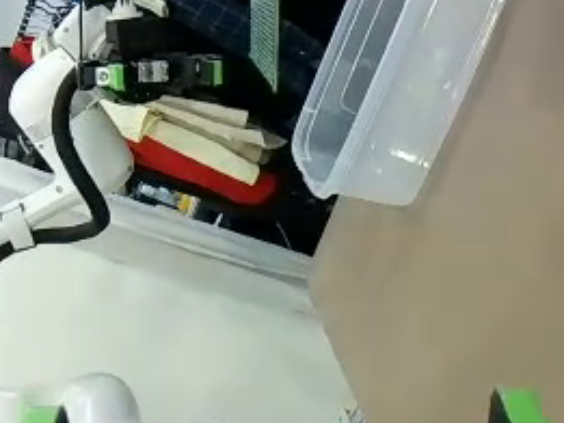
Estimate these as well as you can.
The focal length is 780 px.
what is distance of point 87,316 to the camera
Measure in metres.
Around 2.010 m.
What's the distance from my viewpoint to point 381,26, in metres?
Around 0.863 m.
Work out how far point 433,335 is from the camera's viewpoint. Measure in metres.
Around 0.676 m.
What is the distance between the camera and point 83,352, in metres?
Around 2.029 m.
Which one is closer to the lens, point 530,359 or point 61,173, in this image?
Point 530,359.
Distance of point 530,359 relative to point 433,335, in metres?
Around 0.152 m.
